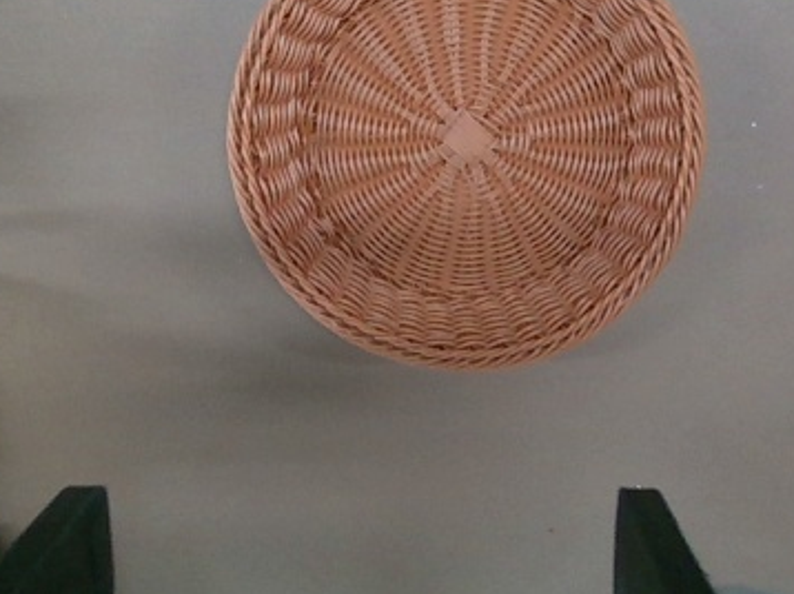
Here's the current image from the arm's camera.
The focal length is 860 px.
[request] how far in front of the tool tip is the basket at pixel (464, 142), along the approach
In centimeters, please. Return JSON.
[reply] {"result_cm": 42.4}
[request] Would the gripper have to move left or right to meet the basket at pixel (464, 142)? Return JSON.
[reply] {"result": "right"}
